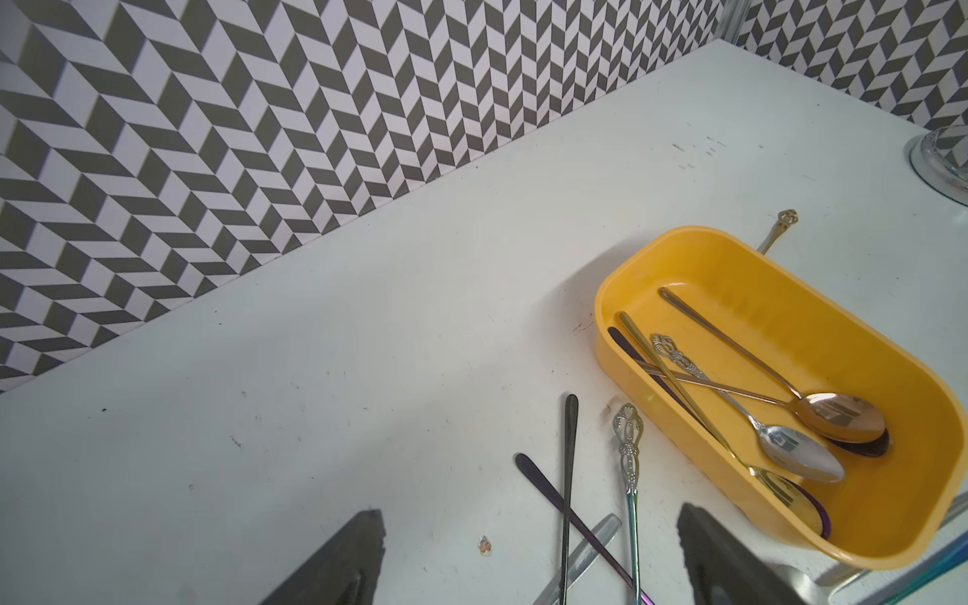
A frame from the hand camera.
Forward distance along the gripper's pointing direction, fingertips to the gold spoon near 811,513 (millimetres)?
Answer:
98
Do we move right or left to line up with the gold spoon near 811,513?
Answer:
right
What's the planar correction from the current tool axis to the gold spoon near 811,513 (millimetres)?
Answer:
right by 216, then down by 136
